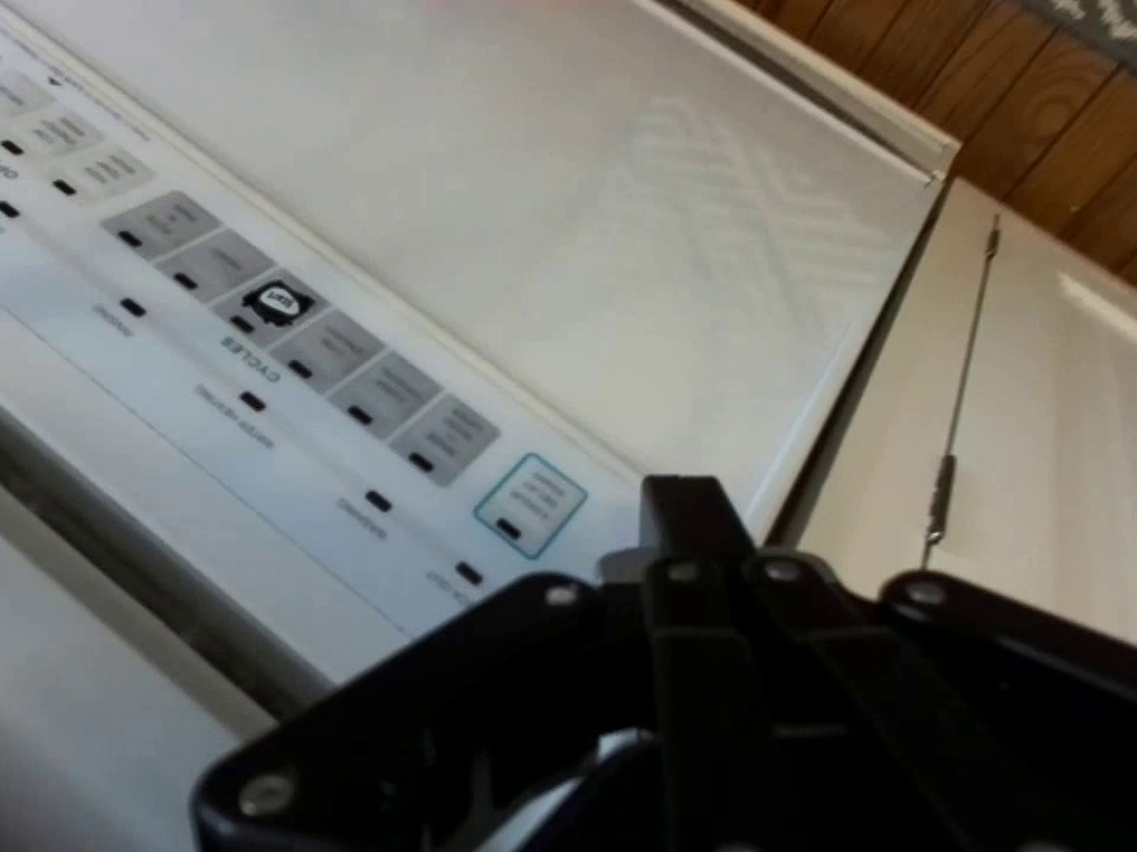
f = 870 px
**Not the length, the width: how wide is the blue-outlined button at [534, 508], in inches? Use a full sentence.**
The width across the blue-outlined button at [534, 508] works out to 0.7 inches.

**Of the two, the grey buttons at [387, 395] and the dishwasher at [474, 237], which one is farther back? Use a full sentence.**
Between the grey buttons at [387, 395] and the dishwasher at [474, 237], the greater distance from the camera belongs to the dishwasher.

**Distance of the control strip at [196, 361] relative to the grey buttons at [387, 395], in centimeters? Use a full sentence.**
The distance of the grey buttons at [387, 395] from the control strip at [196, 361] is about 4.3 centimeters.

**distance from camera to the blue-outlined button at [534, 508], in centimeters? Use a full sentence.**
Relative to the camera, the blue-outlined button at [534, 508] sits at a depth of 20.0 centimeters.

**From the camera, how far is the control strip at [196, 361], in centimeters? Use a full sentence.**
In this image, the depth of the control strip at [196, 361] is roughly 19.4 centimeters.

